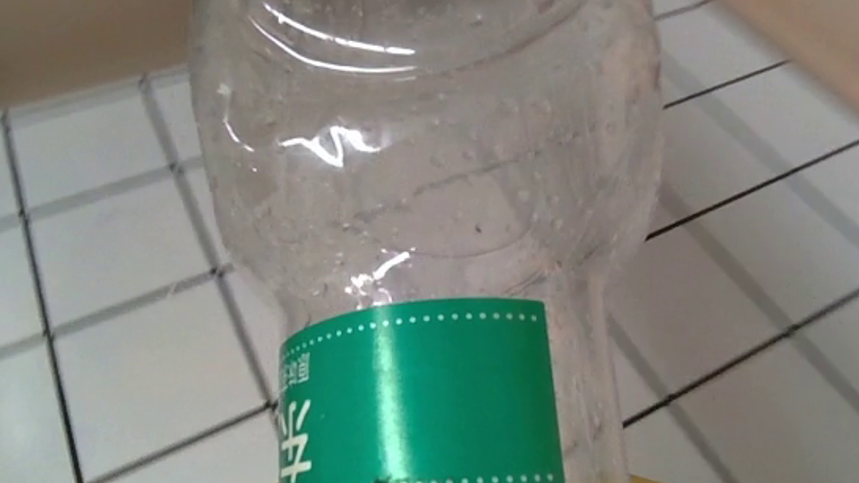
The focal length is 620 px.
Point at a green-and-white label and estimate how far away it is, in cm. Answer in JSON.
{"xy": [414, 403], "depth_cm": 6.5}
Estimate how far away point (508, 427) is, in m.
0.065
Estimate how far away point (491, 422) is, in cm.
6.4
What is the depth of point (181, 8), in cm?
52.3
